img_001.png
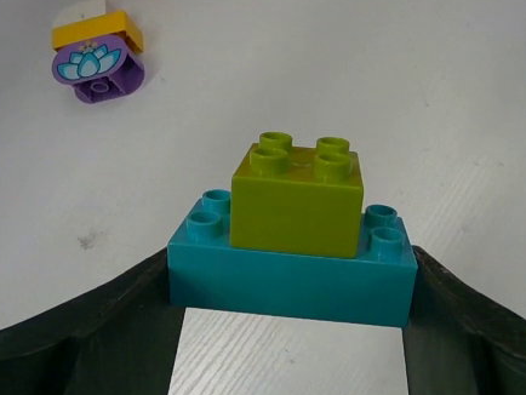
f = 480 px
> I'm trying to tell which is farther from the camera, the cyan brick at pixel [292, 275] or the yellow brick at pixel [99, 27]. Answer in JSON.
{"value": "yellow brick"}
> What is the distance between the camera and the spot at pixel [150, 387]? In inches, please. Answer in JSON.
{"value_in": 4.6}
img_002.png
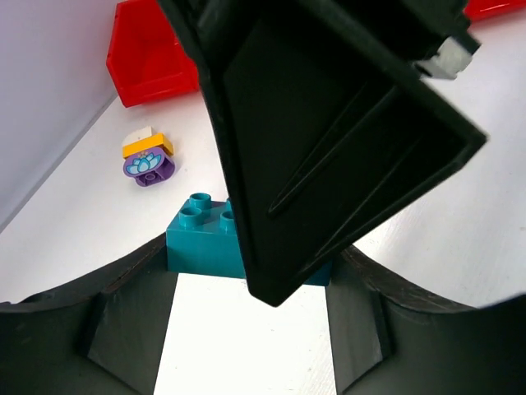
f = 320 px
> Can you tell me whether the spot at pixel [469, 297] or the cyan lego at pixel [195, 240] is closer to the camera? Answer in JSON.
{"value": "cyan lego at pixel [195, 240]"}
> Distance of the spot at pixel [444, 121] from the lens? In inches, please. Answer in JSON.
{"value_in": 2.8}
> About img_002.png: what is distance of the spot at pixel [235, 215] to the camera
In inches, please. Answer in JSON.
{"value_in": 3.6}
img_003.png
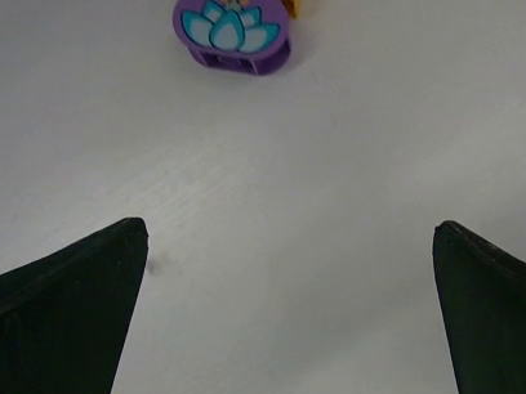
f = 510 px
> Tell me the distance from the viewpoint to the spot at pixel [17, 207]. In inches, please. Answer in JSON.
{"value_in": 12.0}
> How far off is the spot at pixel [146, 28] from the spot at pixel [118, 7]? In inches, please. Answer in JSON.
{"value_in": 0.9}
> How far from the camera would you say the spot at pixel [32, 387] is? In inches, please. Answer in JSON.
{"value_in": 3.7}
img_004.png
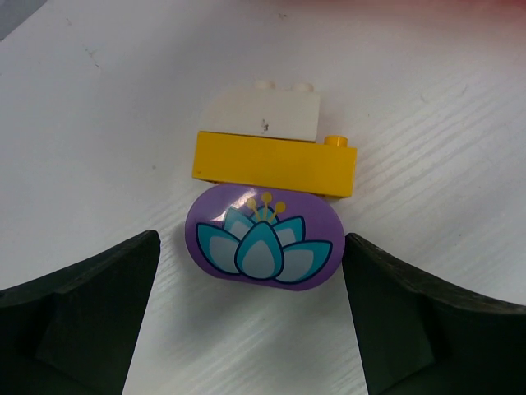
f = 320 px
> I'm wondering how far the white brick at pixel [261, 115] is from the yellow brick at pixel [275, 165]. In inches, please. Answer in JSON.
{"value_in": 0.8}
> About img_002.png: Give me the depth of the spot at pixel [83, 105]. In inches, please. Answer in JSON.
{"value_in": 21.7}
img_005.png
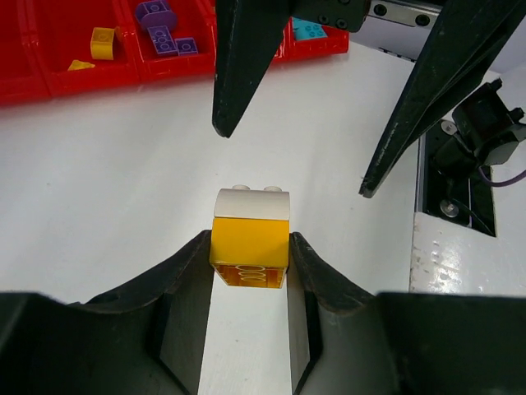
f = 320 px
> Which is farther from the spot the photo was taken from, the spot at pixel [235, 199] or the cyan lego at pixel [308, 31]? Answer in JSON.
{"value": "cyan lego at pixel [308, 31]"}
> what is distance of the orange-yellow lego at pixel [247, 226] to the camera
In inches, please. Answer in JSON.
{"value_in": 5.1}
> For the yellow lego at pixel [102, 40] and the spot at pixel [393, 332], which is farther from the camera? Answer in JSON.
{"value": "yellow lego at pixel [102, 40]"}
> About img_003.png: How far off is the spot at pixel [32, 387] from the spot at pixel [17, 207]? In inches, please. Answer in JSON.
{"value_in": 9.2}
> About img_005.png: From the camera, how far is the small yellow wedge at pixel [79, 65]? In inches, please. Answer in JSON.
{"value_in": 18.2}
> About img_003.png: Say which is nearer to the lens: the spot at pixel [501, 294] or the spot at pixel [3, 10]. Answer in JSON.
{"value": "spot at pixel [501, 294]"}
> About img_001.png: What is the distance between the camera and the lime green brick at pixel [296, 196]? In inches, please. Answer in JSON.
{"value_in": 4.4}
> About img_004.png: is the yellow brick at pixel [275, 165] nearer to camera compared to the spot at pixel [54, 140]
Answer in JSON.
{"value": true}
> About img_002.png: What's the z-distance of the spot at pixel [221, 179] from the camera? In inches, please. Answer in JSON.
{"value_in": 17.1}
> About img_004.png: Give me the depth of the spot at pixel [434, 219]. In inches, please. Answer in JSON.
{"value_in": 5.6}
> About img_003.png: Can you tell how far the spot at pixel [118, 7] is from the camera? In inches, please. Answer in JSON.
{"value_in": 12.0}
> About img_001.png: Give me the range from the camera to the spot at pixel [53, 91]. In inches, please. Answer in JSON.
{"value_in": 16.6}
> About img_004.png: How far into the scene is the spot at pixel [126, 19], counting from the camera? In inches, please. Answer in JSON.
{"value_in": 6.4}
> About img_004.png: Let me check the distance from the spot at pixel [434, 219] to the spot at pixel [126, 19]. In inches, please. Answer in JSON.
{"value_in": 7.1}
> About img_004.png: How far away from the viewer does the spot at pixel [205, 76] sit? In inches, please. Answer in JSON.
{"value_in": 6.2}
